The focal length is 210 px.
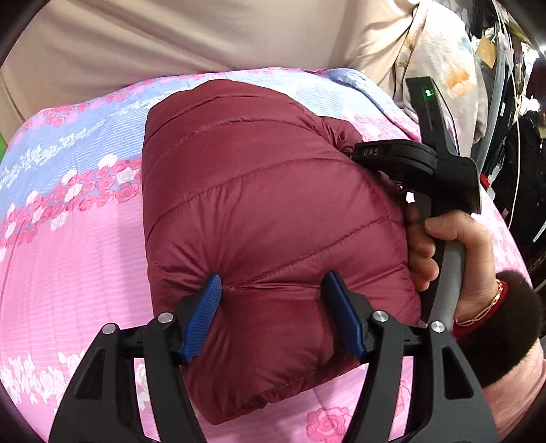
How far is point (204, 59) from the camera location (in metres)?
0.40

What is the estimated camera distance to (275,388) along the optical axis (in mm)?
79

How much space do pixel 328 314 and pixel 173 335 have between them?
0.251 feet

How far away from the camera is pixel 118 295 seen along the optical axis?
0.15 m

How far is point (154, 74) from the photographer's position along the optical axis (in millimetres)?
370

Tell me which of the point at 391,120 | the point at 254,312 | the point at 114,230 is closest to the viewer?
the point at 254,312

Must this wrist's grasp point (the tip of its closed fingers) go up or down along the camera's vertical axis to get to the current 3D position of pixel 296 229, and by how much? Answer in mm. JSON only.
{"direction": "up", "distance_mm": 31}

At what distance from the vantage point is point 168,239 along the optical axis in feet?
0.36

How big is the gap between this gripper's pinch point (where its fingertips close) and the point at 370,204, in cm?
8.1

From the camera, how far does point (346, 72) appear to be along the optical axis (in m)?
0.48

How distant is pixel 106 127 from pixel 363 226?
45.8cm

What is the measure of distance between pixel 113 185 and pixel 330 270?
11.38 inches

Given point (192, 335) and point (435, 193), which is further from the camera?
point (435, 193)

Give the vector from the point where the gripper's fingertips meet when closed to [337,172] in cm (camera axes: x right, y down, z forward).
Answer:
(4.3, -6.8, 0.2)

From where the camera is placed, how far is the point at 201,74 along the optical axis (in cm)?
42.2

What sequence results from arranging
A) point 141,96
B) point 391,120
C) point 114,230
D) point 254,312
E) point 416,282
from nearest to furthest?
point 254,312 < point 416,282 < point 114,230 < point 141,96 < point 391,120

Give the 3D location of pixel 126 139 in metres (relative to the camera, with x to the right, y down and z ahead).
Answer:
(-0.252, -0.145, 0.281)

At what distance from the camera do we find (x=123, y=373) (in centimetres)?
4.7

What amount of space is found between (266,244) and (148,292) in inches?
4.94

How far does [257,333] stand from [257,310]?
0.01 meters

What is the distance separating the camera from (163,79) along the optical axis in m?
0.39

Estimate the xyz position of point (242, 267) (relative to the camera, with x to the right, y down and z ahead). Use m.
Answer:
(-0.016, 0.024, 0.112)

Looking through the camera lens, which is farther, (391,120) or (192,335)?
(391,120)

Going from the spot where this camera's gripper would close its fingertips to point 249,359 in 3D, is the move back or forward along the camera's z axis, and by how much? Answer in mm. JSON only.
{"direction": "back", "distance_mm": 43}

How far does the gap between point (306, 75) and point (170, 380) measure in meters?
0.67

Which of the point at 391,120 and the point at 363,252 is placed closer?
the point at 363,252

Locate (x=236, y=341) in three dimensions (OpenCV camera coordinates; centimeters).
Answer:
(-1.8, 6.1, 9.5)
